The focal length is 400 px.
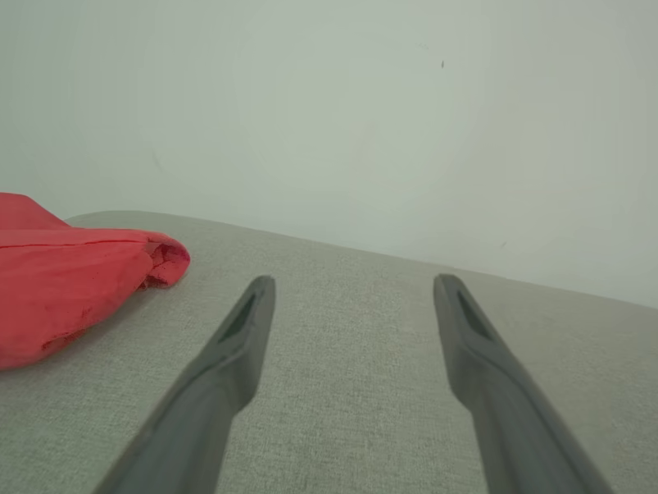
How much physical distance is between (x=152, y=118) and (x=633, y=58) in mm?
733

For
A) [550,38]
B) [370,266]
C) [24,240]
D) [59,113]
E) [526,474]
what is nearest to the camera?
[526,474]

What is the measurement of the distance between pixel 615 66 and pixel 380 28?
355 mm

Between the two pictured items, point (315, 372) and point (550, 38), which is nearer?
point (315, 372)

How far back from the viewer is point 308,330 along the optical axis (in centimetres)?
32.1

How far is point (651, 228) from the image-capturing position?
2.135ft

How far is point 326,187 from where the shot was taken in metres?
0.665

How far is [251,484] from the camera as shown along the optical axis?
204 mm

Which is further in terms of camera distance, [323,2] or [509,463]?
[323,2]

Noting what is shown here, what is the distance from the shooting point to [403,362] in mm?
302

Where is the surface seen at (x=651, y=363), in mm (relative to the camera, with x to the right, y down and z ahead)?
(320, 115, 362)

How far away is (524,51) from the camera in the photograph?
578mm

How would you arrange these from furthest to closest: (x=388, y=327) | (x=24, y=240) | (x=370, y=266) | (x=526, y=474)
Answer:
(x=370, y=266), (x=388, y=327), (x=24, y=240), (x=526, y=474)

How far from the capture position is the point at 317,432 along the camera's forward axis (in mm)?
236

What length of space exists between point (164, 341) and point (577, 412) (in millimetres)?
314

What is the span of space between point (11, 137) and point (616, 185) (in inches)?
39.20

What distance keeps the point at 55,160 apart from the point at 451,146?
64.7cm

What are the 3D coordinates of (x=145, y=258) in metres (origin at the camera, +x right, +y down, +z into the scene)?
(-0.139, 0.009, 0.308)

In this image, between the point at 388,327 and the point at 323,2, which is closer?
the point at 388,327

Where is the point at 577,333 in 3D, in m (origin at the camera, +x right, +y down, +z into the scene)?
(0.261, 0.090, 0.394)

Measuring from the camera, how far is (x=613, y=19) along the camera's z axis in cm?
55.4

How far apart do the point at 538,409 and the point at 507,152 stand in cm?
64.1

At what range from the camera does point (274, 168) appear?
65.9 cm
